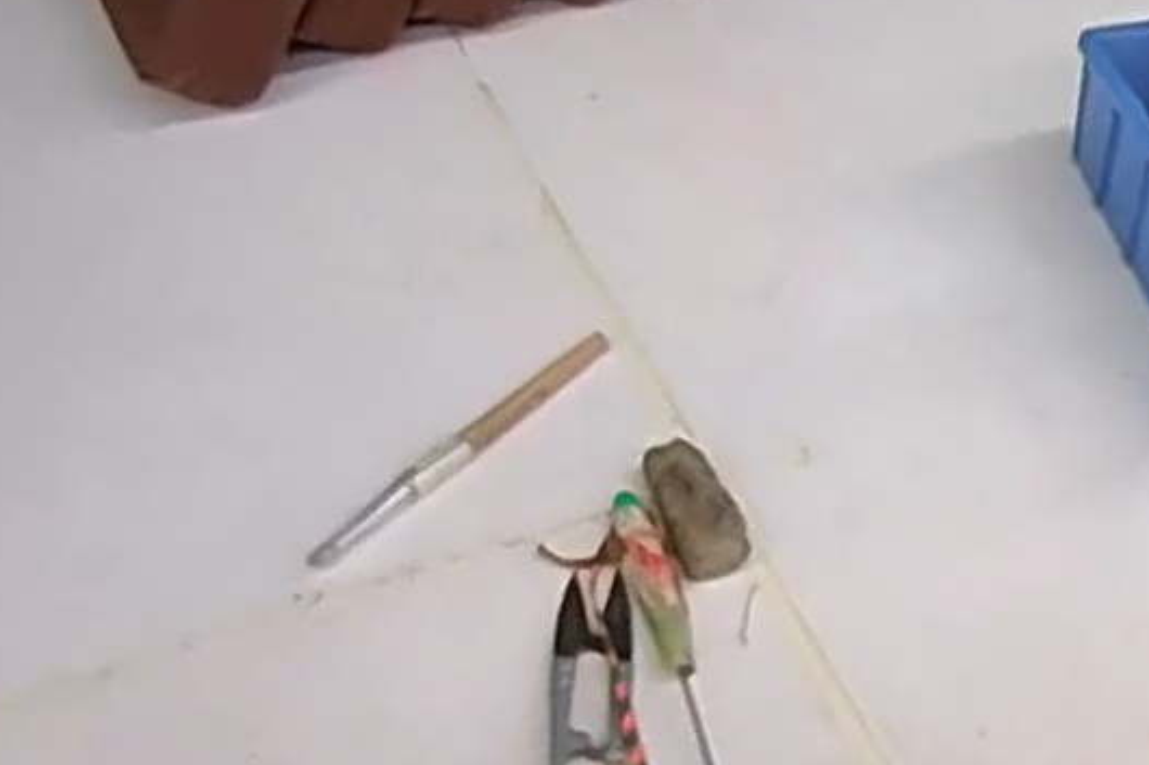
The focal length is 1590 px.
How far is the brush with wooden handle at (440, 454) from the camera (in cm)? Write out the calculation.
Edges: (307, 565), (608, 338)
Real span ≈ 12.3 cm
Span in the image = √((608 − 307)² + (565 − 338)²) = 377 px
Depth = focal length × real span ÷ span in the image = 1590 × 12.3 ÷ 377 = 51.9 cm
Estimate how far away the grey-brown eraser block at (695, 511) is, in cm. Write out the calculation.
Edges: (664, 442), (724, 579)
Real span ≈ 4.8 cm
Span in the image = √((724 − 664)² + (579 − 442)²) = 150 px
Depth = focal length × real span ÷ span in the image = 1590 × 4.8 ÷ 150 = 50.9 cm
